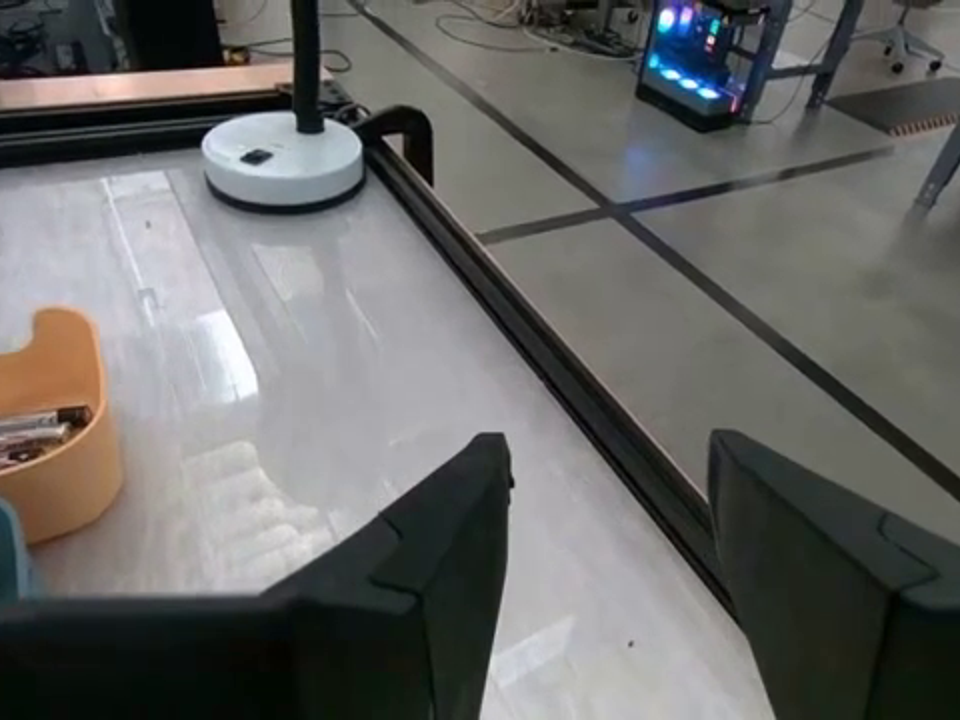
<question>which way to nudge the arm for the orange tray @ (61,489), left or right
[1] left [2] right</question>
<answer>1</answer>
<question>I need the approach-axis distance from the fingertips to the orange tray.
[1] 13 centimetres [2] 7 centimetres</question>
<answer>1</answer>
